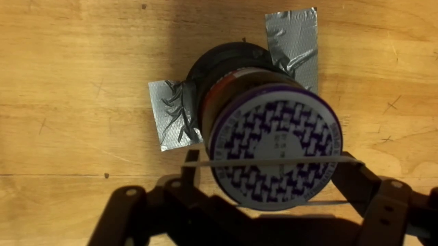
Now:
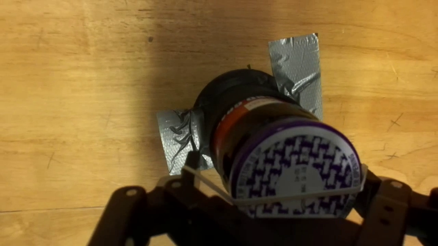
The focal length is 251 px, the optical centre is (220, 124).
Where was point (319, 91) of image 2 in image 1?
[315, 68]
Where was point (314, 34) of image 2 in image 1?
[313, 8]
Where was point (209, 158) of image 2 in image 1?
[199, 130]
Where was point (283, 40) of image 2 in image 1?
[280, 13]
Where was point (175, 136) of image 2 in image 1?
[167, 108]
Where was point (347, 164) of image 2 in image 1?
[328, 134]
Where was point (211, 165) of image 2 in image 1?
[201, 139]
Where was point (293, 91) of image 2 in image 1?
[288, 68]
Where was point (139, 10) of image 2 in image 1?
out of view
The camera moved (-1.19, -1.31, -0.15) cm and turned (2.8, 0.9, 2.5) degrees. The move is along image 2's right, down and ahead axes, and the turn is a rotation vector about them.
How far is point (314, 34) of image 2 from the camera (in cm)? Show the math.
Match in image 1: (313, 8)
Lens distortion: small
With the camera's turn undone = (313, 8) rotated by (-2.8, -0.9, -2.5) degrees = (302, 19)
Parallax in y = 19 − 34 = -15 px
Pixels from centre = 19 − 124 = -105 px
Depth = (focal length × move down − pixels from centre × move ahead) / parallax = (251 × (-1.31) − (-105) × (-0.15)) / (-15) = (-328.81 − 15.75) / (-15) = -344.56 / (-15) = 23.0 cm
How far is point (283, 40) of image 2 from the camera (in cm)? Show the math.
Match in image 1: (280, 13)
Lens distortion: small
With the camera's turn undone = (280, 13) rotated by (-2.8, -0.9, -2.5) degrees = (270, 25)
Parallax in y = 25 − 40 = -15 px
Pixels from centre = 25 − 124 = -99 px
Depth = (focal length × move down − pixels from centre × move ahead) / parallax = (251 × (-1.31) − (-99) × (-0.15)) / (-15) = (-328.81 − 14.85) / (-15) = -343.66 / (-15) = 22.9 cm
